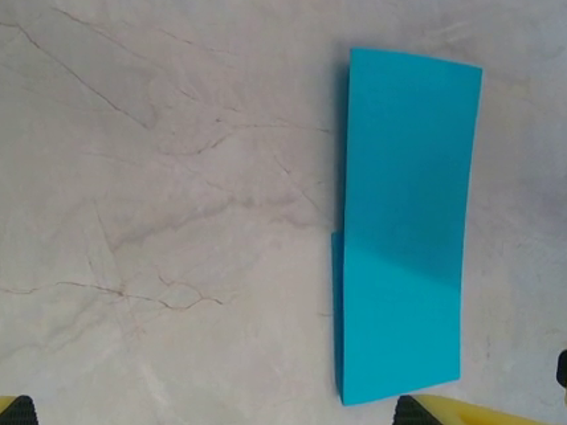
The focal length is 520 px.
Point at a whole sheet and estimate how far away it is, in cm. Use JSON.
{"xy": [403, 225], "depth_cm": 31.7}
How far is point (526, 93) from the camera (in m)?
0.452
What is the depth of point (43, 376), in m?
0.183
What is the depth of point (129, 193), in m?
0.206
